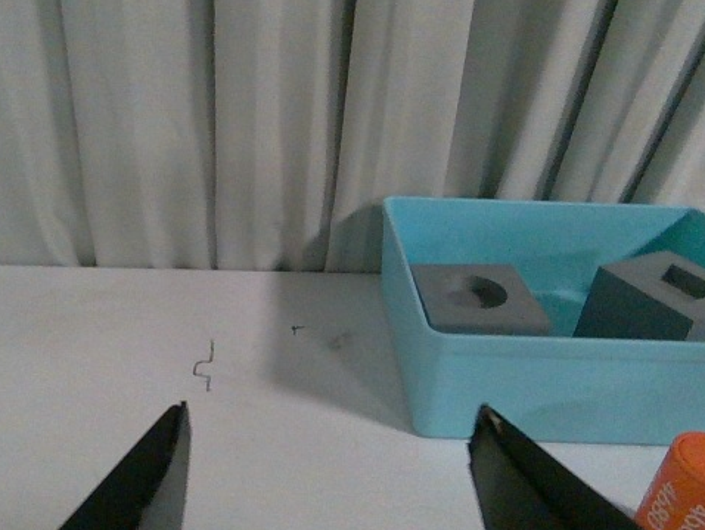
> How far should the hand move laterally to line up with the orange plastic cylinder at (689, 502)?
Maybe 0.227 m to the right.
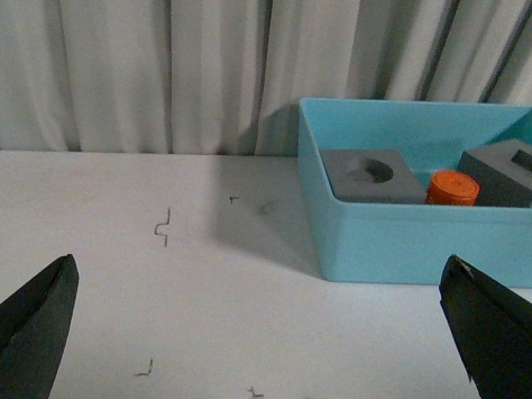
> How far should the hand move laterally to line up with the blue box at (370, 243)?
Maybe 0.139 m to the right.
